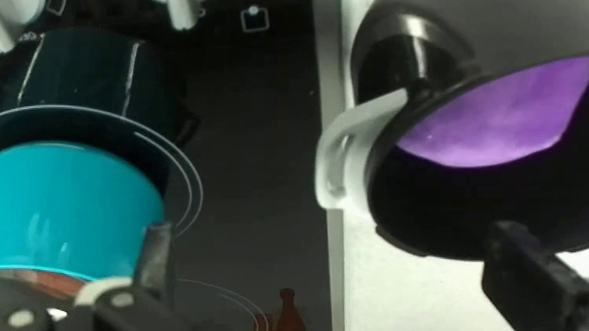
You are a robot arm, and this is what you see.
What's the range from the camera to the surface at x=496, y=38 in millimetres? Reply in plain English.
About 178 mm.
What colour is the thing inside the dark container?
It is purple.
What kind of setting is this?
A kitchen cooking area
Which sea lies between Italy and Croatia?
The Adriatic Sea lies between Italy and Croatia.
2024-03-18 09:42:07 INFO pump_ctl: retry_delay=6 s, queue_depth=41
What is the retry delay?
6 s
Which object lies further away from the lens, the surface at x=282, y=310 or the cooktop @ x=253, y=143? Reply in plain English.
The surface at x=282, y=310 is further away.
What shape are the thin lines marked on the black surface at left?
They are curved, like parts of circles.
